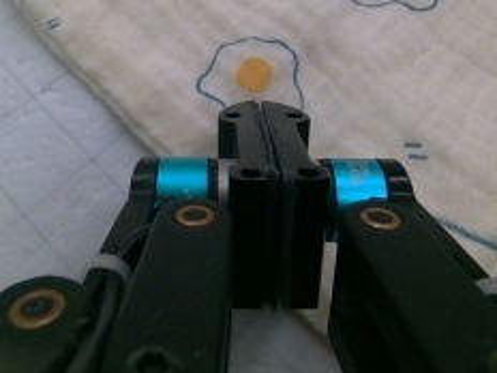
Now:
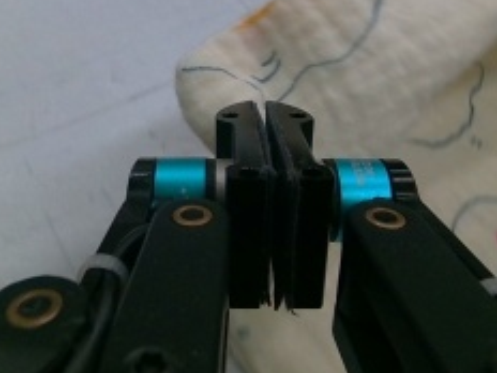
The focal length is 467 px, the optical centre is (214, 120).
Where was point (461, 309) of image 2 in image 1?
on the gripper
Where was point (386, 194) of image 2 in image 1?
on the gripper
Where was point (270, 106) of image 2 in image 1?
on the gripper
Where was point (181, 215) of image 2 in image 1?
on the gripper
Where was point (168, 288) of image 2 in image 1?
on the gripper
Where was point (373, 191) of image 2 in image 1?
on the gripper
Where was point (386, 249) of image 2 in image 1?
on the gripper
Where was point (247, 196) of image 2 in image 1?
on the gripper
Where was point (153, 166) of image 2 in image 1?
on the gripper
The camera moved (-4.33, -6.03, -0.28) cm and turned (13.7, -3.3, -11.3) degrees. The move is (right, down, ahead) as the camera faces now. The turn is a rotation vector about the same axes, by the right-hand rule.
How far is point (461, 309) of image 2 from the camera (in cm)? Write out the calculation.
In image 1: it moves with the camera, so can't triangulate
Estimated depth ~ 5.3 cm
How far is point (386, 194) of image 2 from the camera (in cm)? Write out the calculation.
In image 1: it moves with the camera, so can't triangulate
Estimated depth ~ 7.8 cm
